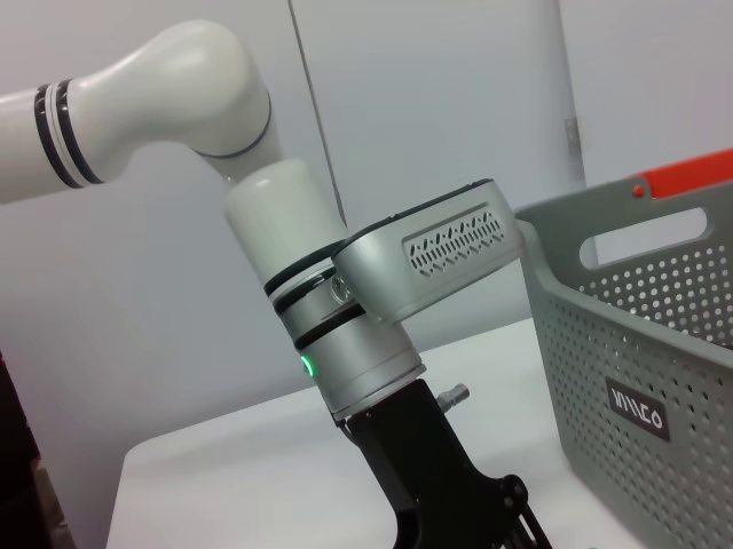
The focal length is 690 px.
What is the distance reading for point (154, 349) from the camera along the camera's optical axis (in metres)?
0.79

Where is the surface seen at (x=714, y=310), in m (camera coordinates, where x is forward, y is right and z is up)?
(0.579, 0.281, -0.027)

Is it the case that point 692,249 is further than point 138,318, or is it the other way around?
point 138,318

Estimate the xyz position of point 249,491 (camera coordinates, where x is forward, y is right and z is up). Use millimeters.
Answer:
(611, -109, -187)

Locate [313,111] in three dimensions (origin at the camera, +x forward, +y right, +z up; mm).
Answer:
(781, -67, 187)

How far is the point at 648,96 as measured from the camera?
79.0cm

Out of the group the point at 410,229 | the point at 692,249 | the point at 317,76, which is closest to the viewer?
the point at 410,229

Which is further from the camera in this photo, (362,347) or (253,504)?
(253,504)

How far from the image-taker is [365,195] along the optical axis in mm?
816

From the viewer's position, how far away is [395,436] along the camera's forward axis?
377 mm

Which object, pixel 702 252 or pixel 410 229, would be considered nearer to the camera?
pixel 410 229

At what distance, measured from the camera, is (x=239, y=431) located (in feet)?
2.42

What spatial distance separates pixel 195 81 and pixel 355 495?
1.116 ft

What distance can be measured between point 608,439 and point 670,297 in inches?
7.68

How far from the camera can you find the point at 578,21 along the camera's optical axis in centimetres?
77.4

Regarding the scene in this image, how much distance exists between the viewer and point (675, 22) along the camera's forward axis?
2.498 ft

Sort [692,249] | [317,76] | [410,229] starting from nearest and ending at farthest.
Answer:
[410,229] → [692,249] → [317,76]

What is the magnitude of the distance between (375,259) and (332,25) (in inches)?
19.25

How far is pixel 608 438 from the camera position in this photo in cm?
42.6

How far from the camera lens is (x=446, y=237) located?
0.37 m

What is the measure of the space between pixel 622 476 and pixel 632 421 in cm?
5.1

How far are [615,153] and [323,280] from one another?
1.766 ft

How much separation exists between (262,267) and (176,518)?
11.50 inches
